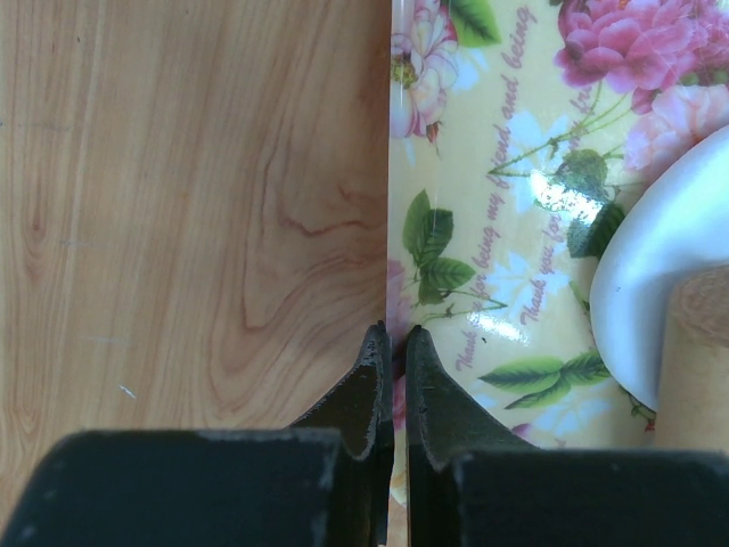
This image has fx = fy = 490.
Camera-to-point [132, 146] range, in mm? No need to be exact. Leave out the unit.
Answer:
136
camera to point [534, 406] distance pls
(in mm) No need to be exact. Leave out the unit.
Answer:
158
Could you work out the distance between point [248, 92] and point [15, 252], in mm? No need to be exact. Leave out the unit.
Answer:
92
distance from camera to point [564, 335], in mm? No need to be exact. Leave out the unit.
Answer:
143
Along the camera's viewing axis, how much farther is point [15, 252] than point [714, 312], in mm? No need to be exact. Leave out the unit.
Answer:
50
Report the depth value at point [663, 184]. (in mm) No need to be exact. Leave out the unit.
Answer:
113
